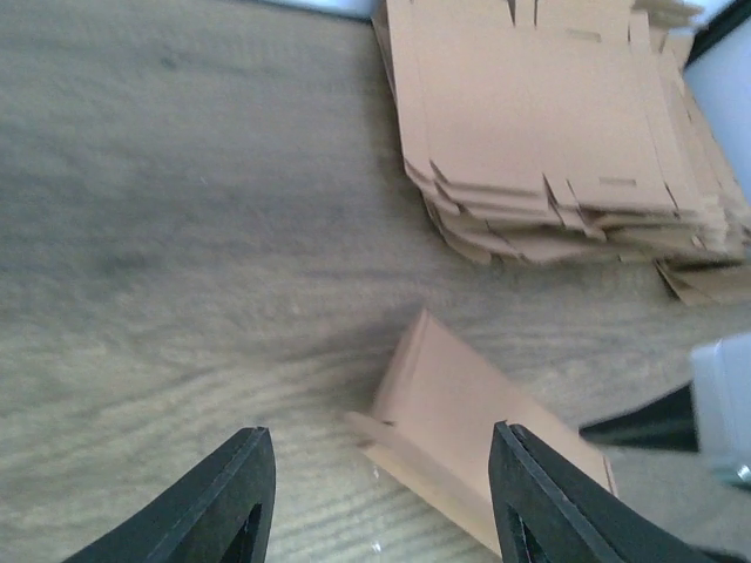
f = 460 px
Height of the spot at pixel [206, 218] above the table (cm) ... 0.0
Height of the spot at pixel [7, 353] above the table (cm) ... 0.0
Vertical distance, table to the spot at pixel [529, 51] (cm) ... 5.6
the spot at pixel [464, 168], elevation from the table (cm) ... 3.2
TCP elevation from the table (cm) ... 23.9
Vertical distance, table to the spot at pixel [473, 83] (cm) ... 4.2
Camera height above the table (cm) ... 33.2
